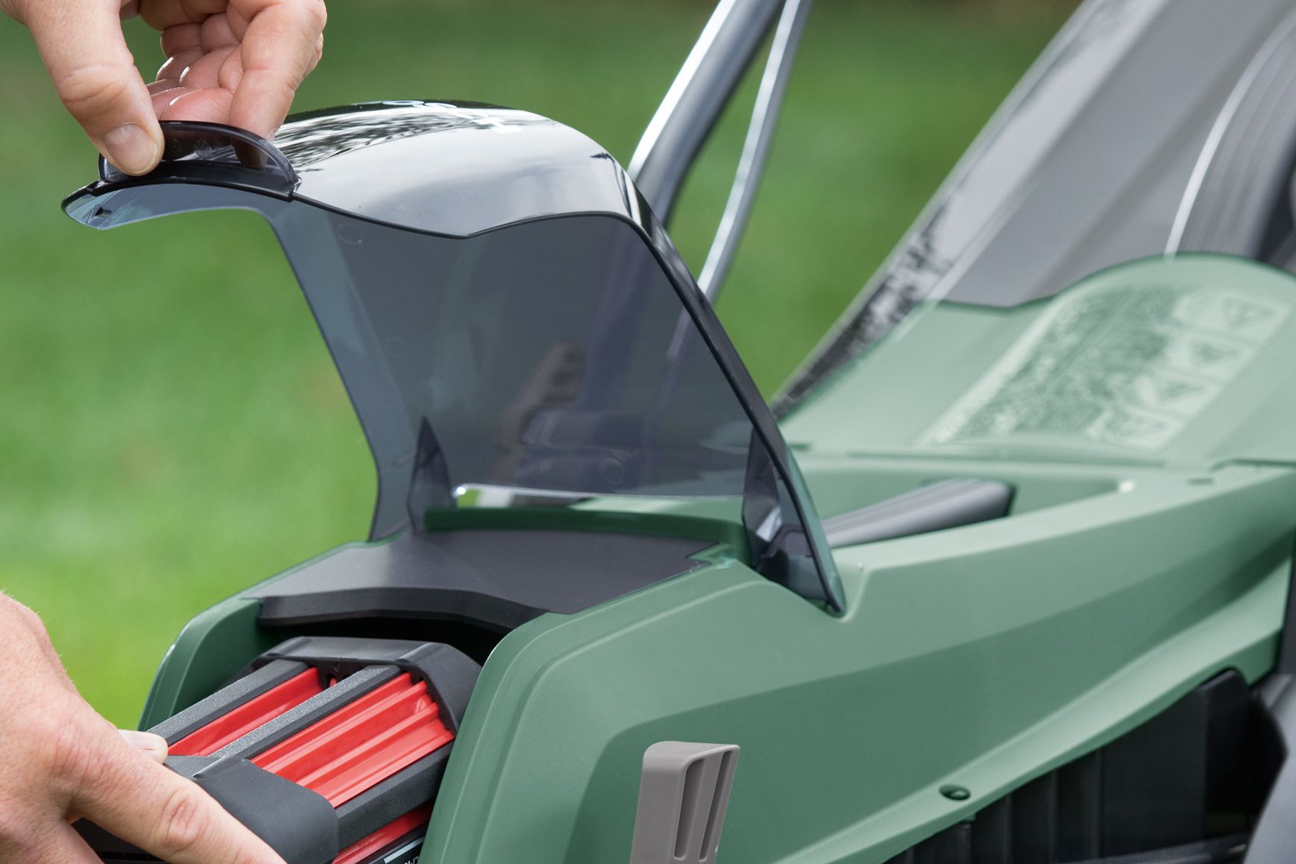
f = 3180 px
Depth reading at the sticker label on mower at column 1114, row 366? No need to be exact.

~1358 millimeters.

I need the actual distance from the sticker label on mower at column 1114, row 366 to the grey plastic lever at column 668, row 862, not the on-screen one. No need to be exact.

~475 millimeters.

